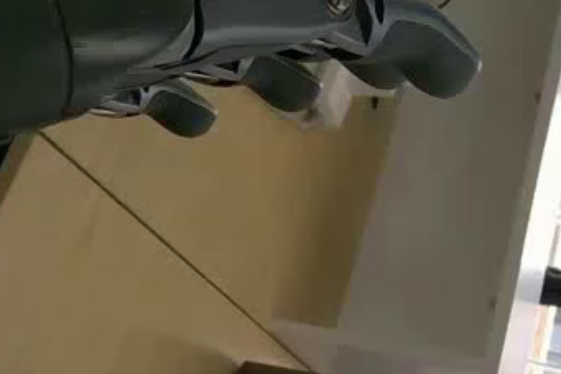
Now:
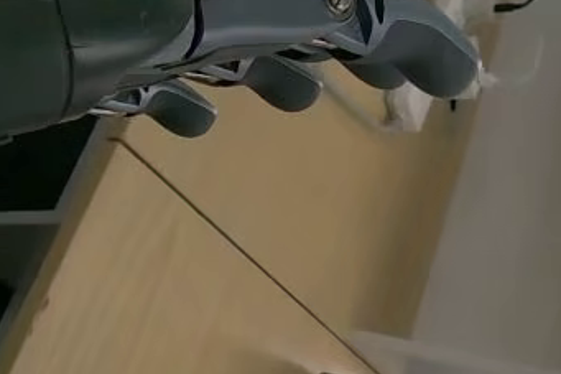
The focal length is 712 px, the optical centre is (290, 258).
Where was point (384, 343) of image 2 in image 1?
[307, 332]
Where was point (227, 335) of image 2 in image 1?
[150, 324]
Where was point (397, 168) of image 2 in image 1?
[320, 165]
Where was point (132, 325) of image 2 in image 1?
[52, 313]
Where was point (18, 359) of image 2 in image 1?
out of view
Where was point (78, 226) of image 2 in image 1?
out of view
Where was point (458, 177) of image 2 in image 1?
[381, 173]
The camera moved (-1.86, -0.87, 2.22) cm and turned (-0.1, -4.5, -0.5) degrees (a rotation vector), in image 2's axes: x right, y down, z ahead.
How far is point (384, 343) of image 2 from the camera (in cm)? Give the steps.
Same point in image 1: (307, 332)
Lens distortion: small
Without the rotation = (307, 332) rotated by (0.1, 4.5, 0.5) degrees = (363, 331)
Shift in x = 363 - 384 = -21 px
Pixels from centre = 363 - 290 = 73 px
Depth = (focal length * move right - pixels from centre * move ahead) / shift = (712 * (-1.86) - 73 * 2.22) / (-21) = (-1324.32 - 162.06) / (-21) = -1486.38 / (-21) = 70.8 cm
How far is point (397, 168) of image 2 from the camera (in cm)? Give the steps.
Same point in image 1: (320, 165)
Lens distortion: small
Without the rotation = (320, 165) rotated by (0.1, 4.5, 0.5) degrees = (377, 164)
Shift in x = 377 - 397 = -20 px
Pixels from centre = 377 - 290 = 87 px
Depth = (focal length * move right - pixels from centre * move ahead) / shift = (712 * (-1.86) - 87 * 2.22) / (-20) = (-1324.32 - 193.14) / (-20) = -1517.46 / (-20) = 75.9 cm
